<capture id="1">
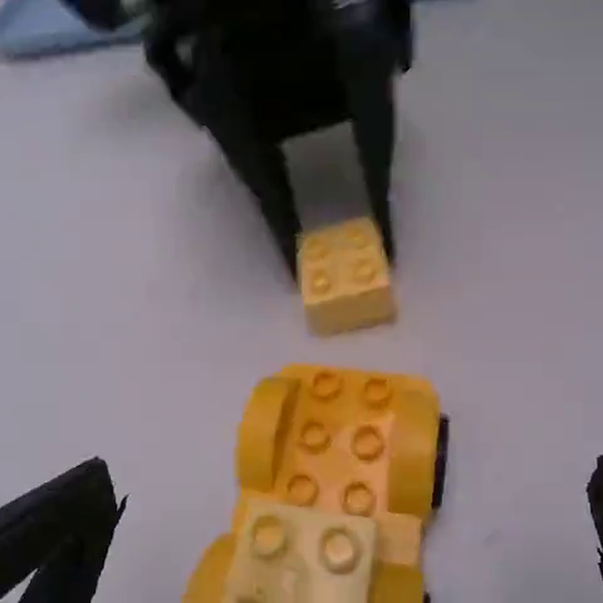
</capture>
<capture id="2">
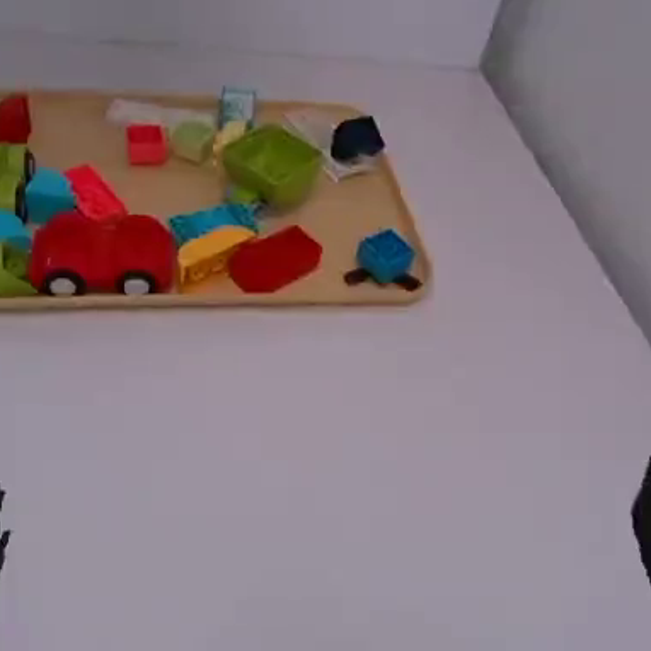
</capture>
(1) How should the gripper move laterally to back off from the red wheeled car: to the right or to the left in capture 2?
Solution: right
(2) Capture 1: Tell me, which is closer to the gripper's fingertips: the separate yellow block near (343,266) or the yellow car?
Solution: the yellow car
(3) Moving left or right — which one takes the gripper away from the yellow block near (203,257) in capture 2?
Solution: right
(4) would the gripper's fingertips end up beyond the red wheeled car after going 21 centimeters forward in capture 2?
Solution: no
